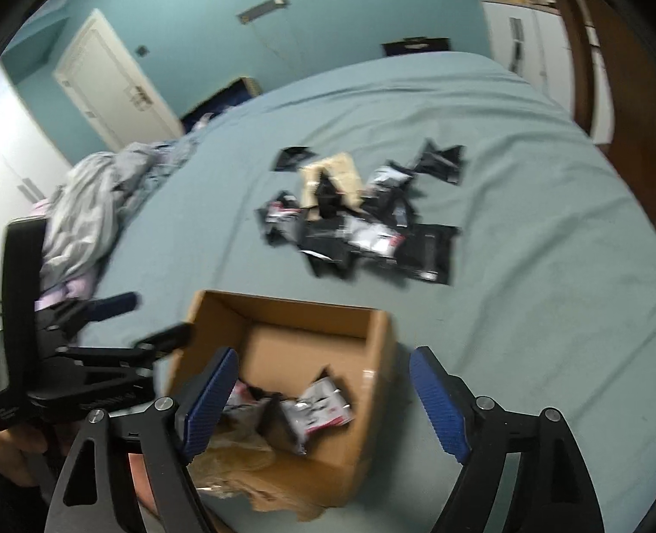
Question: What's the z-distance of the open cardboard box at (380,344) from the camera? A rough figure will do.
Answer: 0.15 m

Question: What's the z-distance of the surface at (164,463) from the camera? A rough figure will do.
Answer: 0.04 m

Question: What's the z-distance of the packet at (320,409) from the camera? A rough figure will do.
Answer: 0.19 m

